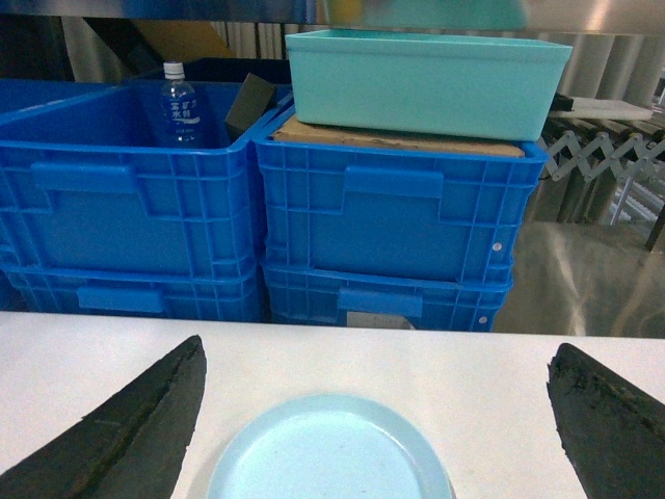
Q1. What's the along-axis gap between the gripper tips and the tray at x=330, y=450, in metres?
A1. 0.149 m

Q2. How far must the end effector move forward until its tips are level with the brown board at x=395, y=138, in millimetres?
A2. 413 mm

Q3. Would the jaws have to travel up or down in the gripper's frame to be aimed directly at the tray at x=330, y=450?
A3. down

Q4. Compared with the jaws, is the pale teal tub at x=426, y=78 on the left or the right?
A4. right

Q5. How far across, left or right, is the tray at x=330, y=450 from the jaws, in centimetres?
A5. left: 1.9 cm

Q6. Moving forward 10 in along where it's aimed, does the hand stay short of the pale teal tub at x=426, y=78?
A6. yes

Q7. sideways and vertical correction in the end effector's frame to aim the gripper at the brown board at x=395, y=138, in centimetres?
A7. right: 4.8 cm / down: 5.1 cm

